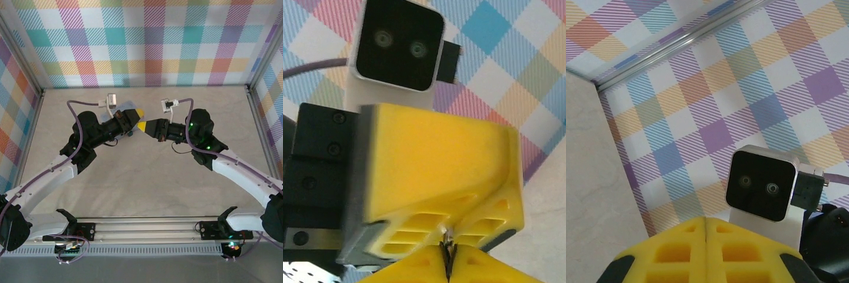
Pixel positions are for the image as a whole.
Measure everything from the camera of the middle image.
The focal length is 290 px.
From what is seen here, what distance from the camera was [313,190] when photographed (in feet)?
0.40

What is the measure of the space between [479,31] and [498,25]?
0.154ft

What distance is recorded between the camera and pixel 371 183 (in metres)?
0.07

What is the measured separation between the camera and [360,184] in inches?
3.41

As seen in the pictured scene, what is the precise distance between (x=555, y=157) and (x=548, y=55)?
248 millimetres

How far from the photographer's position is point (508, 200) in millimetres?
73

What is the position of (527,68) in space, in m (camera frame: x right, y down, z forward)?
(0.248, -0.176, 0.682)

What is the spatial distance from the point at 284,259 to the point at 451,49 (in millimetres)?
130

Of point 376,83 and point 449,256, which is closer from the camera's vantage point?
point 449,256

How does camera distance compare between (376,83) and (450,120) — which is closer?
(450,120)

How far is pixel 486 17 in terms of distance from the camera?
650 millimetres

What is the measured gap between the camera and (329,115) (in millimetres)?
130

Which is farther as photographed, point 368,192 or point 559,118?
point 559,118

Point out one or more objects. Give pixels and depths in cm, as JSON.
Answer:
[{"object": "tiny thin dark key", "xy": [447, 243], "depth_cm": 8.9}]

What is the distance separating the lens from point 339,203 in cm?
12.6

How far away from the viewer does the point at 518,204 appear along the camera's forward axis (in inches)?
2.95

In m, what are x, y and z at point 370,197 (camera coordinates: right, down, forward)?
(-0.013, 0.014, 0.074)

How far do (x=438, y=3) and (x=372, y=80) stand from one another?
56.2 centimetres
